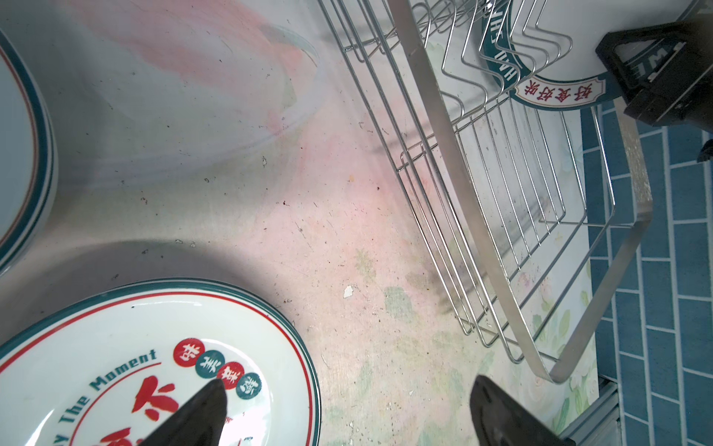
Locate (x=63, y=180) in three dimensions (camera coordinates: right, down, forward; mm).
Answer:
(-180, -38, 159)

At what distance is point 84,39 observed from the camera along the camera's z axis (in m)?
0.164

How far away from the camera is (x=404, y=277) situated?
282 mm

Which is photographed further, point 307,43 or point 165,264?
point 307,43

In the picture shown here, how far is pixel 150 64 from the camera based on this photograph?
18.0 cm

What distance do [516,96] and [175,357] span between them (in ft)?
1.501

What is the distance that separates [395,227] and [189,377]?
21.8cm

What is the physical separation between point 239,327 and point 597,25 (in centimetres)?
43.4

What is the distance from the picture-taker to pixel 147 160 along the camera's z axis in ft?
0.585

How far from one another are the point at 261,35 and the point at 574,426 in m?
0.731

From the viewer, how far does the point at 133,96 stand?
175 mm

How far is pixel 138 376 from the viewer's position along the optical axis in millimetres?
159

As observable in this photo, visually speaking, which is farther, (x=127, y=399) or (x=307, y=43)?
(x=307, y=43)

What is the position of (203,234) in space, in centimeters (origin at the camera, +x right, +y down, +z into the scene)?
(-11.1, -0.7, 19.3)

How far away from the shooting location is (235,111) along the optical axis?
0.205 m

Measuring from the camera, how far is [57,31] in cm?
15.9
